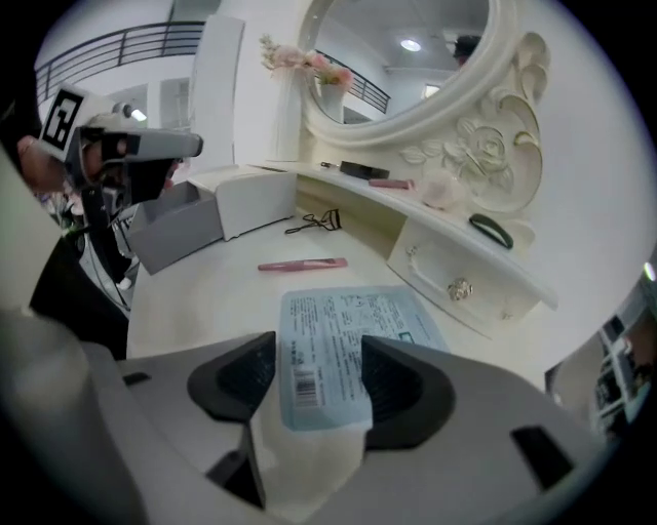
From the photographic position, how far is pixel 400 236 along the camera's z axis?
0.17 meters

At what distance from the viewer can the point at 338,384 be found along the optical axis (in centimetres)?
9.1

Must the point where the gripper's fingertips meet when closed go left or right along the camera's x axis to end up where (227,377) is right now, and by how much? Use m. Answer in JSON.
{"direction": "left", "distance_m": 0.032}

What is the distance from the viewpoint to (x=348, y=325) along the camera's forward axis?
128 millimetres

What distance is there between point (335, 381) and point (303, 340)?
39 millimetres

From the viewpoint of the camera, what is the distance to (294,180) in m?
0.25

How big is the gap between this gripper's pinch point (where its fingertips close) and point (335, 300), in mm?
49

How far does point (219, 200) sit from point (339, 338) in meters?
0.21

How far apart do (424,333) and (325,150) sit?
399mm

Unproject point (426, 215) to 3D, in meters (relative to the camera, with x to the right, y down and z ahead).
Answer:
(0.098, -0.044, 0.126)

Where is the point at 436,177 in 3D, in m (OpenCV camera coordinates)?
(0.114, -0.084, 0.121)

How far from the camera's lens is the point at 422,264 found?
0.15 meters

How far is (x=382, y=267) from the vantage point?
0.651 ft

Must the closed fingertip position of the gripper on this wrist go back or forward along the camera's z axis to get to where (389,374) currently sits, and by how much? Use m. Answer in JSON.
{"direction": "back", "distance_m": 0.047}

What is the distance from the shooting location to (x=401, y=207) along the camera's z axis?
14.2cm

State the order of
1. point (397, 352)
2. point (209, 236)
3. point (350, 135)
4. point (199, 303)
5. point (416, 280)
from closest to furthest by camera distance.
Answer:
1. point (397, 352)
2. point (199, 303)
3. point (416, 280)
4. point (209, 236)
5. point (350, 135)

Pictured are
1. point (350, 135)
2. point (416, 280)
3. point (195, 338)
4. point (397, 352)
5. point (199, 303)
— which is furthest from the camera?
point (350, 135)

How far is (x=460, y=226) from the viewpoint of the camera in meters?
0.12

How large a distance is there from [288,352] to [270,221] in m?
0.21

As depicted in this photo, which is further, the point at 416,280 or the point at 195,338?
the point at 416,280

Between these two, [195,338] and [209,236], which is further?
[209,236]

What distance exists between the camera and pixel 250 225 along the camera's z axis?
0.23 metres

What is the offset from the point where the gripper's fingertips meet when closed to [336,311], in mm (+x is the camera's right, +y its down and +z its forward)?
(20, -8, 32)

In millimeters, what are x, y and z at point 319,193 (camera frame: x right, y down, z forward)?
(-4, -151, 320)

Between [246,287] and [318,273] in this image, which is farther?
[318,273]

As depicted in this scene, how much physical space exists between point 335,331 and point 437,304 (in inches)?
4.82
